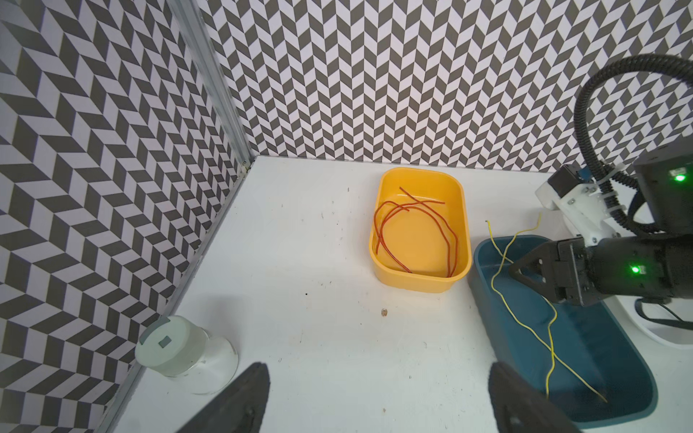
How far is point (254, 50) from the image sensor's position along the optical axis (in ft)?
1.628

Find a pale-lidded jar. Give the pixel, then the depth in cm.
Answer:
(169,345), 26.1 cm

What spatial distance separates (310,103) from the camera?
566 mm

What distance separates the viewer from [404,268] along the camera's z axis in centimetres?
45.3

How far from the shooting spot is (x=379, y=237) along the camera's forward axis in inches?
19.12

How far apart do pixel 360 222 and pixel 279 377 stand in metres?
0.302

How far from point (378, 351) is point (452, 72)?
0.528 metres

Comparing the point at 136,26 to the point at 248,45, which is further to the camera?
the point at 248,45

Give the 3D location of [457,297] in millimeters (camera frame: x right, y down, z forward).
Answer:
(150, 100, 425)

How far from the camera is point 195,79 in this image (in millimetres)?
487

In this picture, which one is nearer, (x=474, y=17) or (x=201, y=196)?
(x=474, y=17)

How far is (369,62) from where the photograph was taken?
1.641ft

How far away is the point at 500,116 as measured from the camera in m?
0.565

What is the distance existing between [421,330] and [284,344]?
212 mm

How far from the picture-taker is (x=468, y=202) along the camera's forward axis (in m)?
0.582

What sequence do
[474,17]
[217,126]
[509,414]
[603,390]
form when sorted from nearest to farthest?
[509,414] → [603,390] → [474,17] → [217,126]

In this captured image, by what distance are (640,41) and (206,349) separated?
33.89 inches

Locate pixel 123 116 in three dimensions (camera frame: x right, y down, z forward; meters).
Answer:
(-0.368, -0.166, 0.358)
